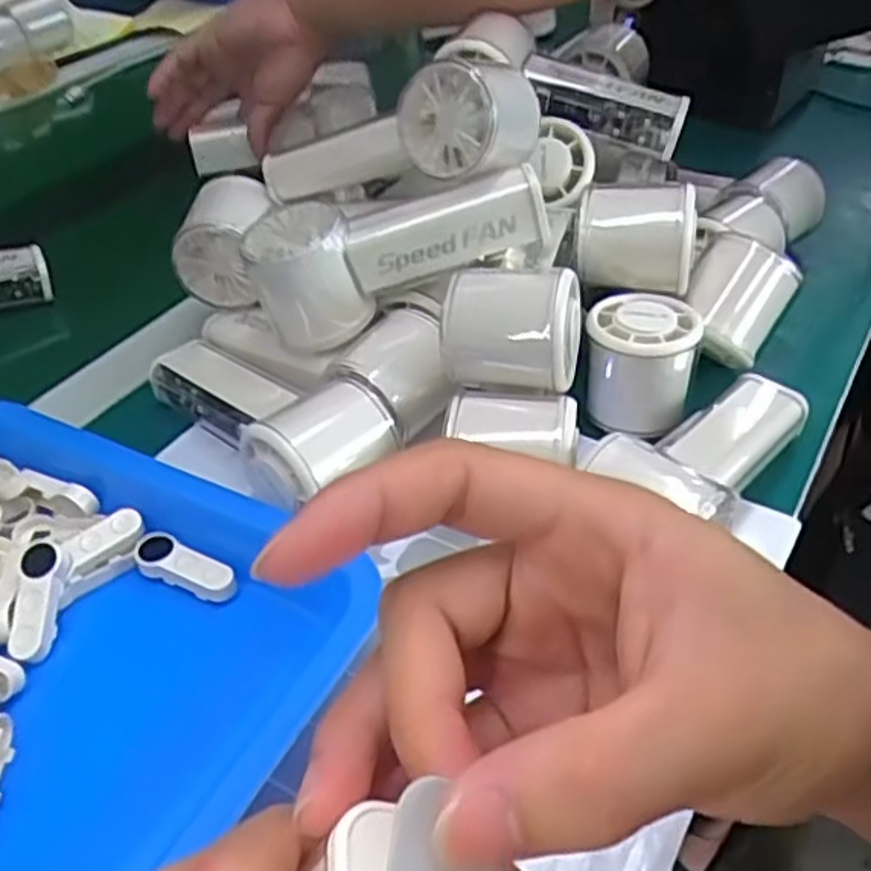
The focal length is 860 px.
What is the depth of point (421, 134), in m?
0.43
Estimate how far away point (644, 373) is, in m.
0.42
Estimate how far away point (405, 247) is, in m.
0.41
